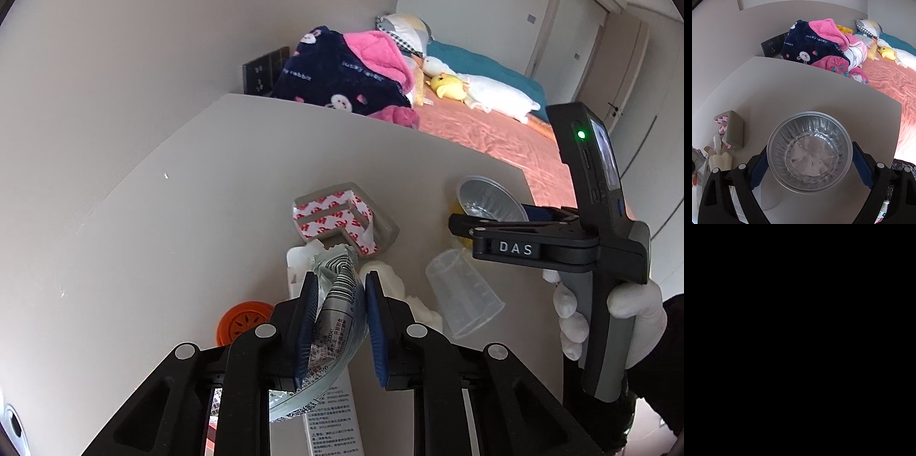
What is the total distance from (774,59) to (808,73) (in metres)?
0.145

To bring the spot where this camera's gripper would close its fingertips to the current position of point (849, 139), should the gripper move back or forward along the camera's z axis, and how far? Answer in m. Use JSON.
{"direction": "back", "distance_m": 0.035}

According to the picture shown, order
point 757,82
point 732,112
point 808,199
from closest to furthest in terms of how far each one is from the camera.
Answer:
point 808,199 < point 732,112 < point 757,82

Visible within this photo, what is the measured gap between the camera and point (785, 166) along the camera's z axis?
4.00 inches

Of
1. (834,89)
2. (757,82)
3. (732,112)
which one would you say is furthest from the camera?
(757,82)

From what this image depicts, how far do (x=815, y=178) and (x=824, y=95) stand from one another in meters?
0.126

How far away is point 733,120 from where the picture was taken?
13.5cm

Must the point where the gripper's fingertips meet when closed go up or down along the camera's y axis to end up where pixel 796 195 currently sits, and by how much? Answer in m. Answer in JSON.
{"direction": "down", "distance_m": 0.054}

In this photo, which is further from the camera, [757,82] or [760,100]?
[757,82]

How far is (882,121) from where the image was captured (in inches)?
5.07

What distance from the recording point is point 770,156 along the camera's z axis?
3.60 inches

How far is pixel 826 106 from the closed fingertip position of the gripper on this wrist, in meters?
0.063

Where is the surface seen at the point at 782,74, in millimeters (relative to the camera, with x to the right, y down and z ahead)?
(-49, -85, 227)

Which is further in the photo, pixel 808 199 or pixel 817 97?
pixel 817 97

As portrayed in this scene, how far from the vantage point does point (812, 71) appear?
0.216 meters

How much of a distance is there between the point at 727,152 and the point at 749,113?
0.081m

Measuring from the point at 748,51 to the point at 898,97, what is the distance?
33.33 inches

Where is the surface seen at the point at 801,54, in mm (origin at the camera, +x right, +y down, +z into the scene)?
(-13, -209, 346)

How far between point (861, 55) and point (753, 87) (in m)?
0.619

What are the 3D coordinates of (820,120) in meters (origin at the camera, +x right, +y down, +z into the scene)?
(0.018, 0.009, 0.114)

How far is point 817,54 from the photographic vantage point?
33.0cm

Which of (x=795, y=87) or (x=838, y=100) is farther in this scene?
(x=795, y=87)

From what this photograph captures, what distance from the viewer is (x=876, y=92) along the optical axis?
16.2cm

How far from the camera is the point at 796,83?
0.200 m

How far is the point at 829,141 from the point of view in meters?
0.113

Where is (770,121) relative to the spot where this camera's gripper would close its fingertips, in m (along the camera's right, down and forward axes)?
(-0.062, -0.027, 0.030)

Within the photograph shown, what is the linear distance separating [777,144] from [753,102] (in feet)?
0.405
